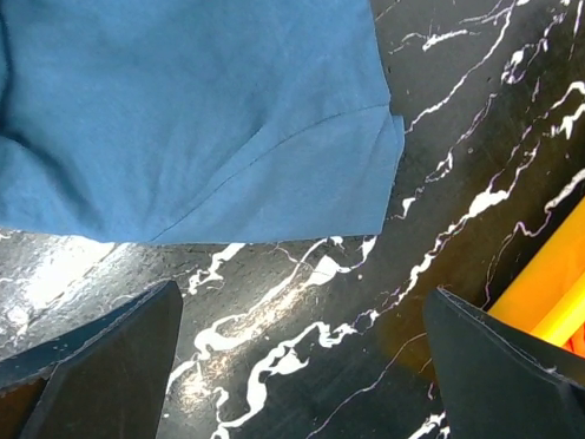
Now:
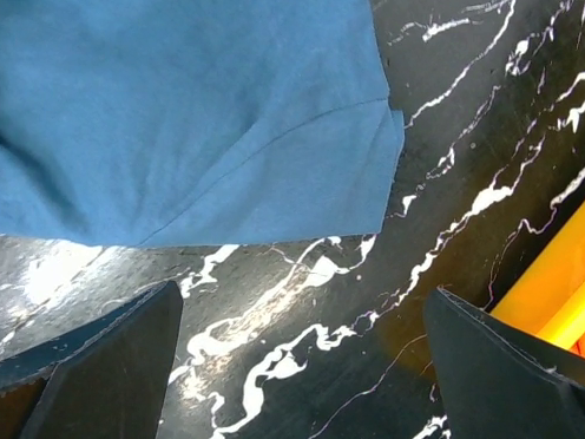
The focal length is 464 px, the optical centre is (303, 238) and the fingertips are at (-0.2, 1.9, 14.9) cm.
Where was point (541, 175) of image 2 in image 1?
[536, 180]
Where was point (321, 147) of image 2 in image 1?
[325, 150]
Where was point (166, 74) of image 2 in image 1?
[179, 80]
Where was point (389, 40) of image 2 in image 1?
[391, 49]
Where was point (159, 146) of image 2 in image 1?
[172, 147]
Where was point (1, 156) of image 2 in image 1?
[22, 155]
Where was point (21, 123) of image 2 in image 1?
[42, 124]
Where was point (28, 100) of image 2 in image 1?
[49, 103]
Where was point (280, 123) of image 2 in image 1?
[286, 126]
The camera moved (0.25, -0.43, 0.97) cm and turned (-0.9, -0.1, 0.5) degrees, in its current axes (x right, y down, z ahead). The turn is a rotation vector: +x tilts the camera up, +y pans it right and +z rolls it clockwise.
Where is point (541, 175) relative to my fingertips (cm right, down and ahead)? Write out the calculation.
Same point in image 1: (536, 180)
Lens distortion: small
Without the rotation = (536, 180) rotated by (0.9, 0.1, -0.5) degrees = (537, 170)
Disparity in y = 170 - 175 = -5 px, too small to triangulate
Depth by eye ≈ 27.9 cm
Right of the camera ≈ 14.5 cm
Down from the camera ≈ -3.9 cm
Offset = (right, down, depth) - fingertips = (14.5, -3.9, 27.9) - (-0.2, 1.9, 14.9) = (14.7, -5.8, 13.0) cm
Between the fingers? no
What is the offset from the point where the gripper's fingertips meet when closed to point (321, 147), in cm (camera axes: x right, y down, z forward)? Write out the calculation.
Same point in image 1: (325, 150)
Lens distortion: small
Without the rotation = (325, 150) rotated by (0.9, 0.1, -0.5) degrees = (325, 142)
Disparity in y = 142 - 147 = -5 px, too small to triangulate
Depth by eye ≈ 20.8 cm
Right of the camera = (x - centre x) × depth / focal length = (321 - 303) × 20.8 / 464 = 0.8 cm
Down from the camera = (y - centre y) × depth / focal length = (147 - 238) × 20.8 / 464 = -4.1 cm
Offset = (right, down, depth) - fingertips = (0.8, -4.1, 20.8) - (-0.2, 1.9, 14.9) = (1.0, -6.0, 5.9) cm
Between the fingers? no
